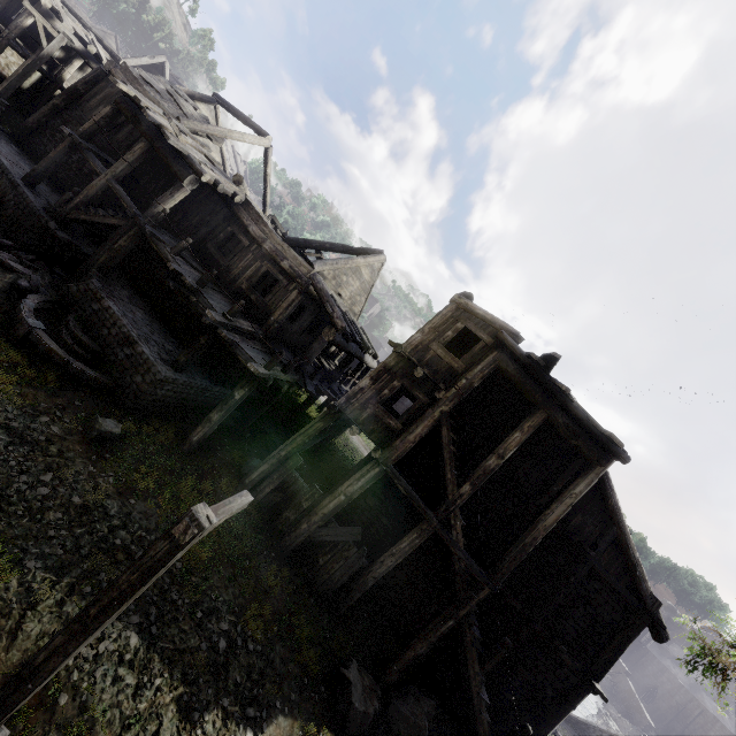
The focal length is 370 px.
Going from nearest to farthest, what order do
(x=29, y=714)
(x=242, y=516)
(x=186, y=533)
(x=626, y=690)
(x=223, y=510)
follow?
(x=186, y=533) < (x=223, y=510) < (x=29, y=714) < (x=242, y=516) < (x=626, y=690)

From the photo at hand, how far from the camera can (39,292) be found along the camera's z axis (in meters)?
11.3

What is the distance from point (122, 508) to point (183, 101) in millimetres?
18327

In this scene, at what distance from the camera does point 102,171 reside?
13.1 metres

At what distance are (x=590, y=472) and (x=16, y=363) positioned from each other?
15971 millimetres

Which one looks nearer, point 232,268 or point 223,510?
point 223,510

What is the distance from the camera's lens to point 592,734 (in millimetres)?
26500

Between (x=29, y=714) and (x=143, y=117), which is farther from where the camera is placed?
(x=143, y=117)

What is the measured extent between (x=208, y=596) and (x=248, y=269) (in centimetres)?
1087

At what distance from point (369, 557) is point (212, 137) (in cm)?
1941

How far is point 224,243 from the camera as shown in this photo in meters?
15.0

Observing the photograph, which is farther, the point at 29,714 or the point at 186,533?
the point at 29,714

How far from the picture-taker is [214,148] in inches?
909

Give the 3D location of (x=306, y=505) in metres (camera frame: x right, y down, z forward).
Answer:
(-1.96, 4.37, 11.70)

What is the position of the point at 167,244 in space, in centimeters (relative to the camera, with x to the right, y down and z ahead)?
(-679, -418, 1245)

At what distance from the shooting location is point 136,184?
50.9ft

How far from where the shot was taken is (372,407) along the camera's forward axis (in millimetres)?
11906

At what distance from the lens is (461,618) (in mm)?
10758

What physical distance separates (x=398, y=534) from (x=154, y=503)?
800 cm

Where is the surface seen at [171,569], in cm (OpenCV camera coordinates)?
(-451, 464, 846)

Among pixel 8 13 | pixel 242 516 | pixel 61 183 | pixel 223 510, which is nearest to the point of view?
pixel 223 510

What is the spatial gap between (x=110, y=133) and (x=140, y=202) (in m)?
3.86

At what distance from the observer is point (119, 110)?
13648 mm
